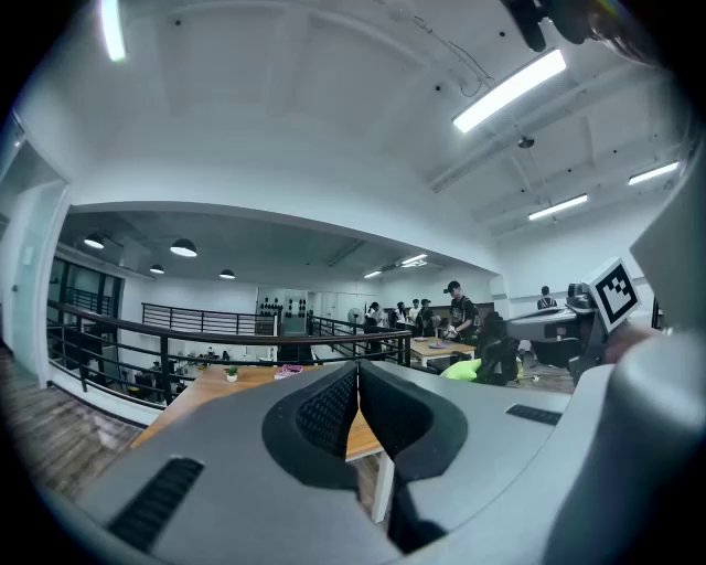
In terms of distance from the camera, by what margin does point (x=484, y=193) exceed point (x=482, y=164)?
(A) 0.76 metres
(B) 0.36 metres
(A)
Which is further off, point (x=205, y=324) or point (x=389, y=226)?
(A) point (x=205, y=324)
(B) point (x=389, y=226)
(A)
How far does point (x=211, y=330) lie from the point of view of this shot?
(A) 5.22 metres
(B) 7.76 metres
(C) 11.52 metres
(A)
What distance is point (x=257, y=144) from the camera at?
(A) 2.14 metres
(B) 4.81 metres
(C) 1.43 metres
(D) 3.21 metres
(C)
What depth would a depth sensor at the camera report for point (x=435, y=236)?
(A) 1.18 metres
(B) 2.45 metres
(B)
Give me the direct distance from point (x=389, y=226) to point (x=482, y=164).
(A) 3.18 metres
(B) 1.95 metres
(B)
